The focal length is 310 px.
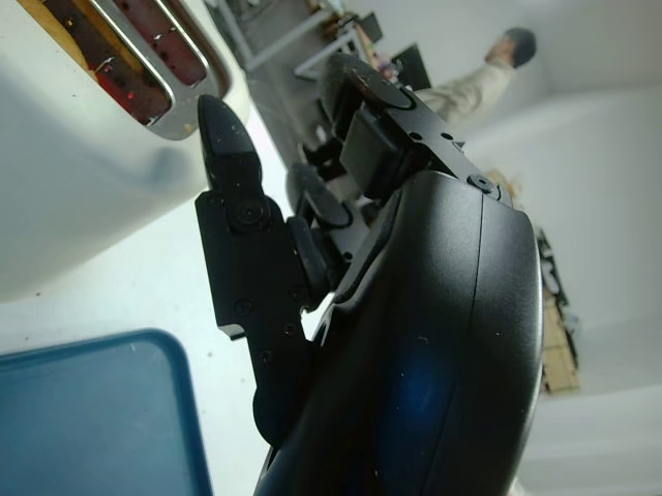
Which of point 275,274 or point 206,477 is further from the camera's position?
point 206,477

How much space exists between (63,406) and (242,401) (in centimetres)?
16.3

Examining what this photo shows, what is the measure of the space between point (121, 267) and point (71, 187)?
17.8 cm

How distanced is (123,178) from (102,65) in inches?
1.77

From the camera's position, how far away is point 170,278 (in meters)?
0.281

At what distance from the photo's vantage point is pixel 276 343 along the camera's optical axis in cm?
6.7

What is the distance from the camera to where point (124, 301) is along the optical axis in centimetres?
23.8

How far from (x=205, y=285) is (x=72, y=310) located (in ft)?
0.399

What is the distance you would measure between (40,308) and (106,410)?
3.06 inches

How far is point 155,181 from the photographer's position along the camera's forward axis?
97 millimetres

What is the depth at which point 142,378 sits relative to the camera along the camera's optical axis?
0.752ft

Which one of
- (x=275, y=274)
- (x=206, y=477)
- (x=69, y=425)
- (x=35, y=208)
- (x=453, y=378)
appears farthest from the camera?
(x=206, y=477)

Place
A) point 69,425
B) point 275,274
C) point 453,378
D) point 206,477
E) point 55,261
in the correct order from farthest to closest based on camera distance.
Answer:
1. point 206,477
2. point 69,425
3. point 55,261
4. point 275,274
5. point 453,378

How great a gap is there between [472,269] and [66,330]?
0.241 m

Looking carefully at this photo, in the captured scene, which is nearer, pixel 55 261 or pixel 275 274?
pixel 275 274

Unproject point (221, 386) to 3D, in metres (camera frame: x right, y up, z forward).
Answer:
(-0.096, -0.136, 0.296)

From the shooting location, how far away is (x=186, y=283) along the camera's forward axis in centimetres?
29.6

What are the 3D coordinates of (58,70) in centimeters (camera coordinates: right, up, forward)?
(-6.2, 4.1, 7.2)

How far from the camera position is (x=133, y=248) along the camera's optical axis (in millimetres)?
258

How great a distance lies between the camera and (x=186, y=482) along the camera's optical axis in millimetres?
233

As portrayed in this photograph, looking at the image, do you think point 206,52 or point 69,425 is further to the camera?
point 69,425

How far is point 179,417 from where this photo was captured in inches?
9.58

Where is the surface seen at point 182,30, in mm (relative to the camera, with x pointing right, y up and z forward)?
(-57, 88, 127)
